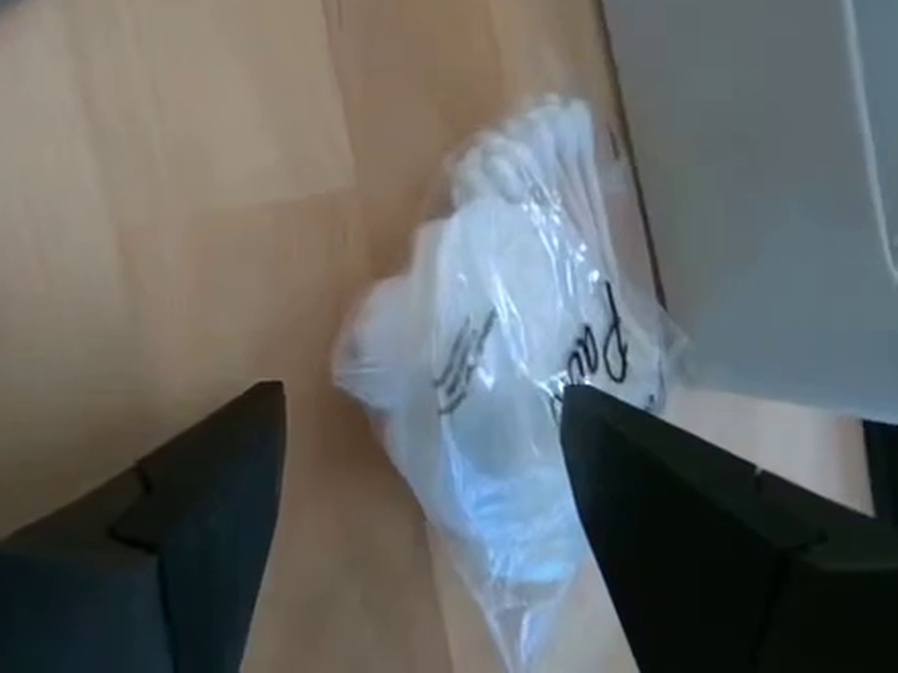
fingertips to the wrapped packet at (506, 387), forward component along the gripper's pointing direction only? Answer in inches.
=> 0.9
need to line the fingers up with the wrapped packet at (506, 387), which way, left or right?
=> right
